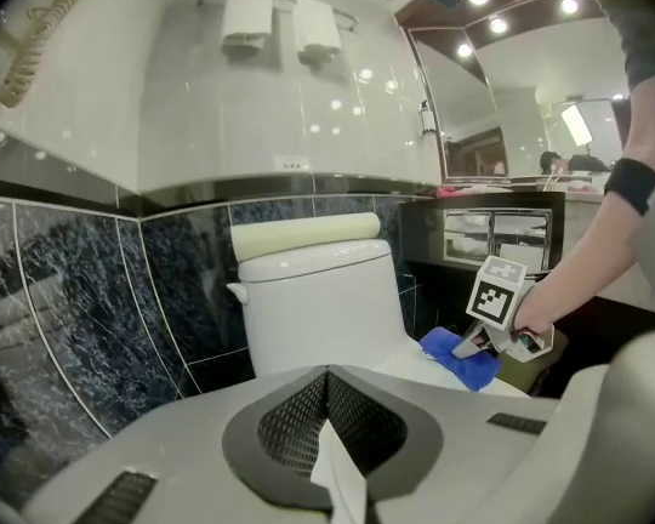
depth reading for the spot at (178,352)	38.4 cm
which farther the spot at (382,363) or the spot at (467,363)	the spot at (382,363)
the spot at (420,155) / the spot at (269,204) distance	70.0 cm
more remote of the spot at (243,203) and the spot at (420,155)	the spot at (420,155)
